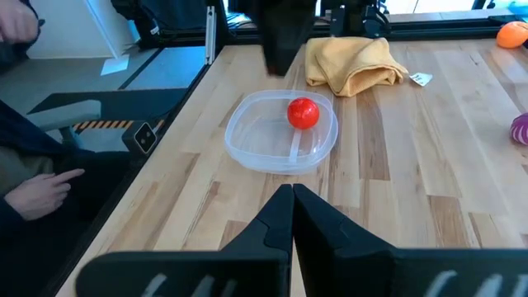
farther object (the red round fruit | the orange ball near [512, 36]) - the orange ball
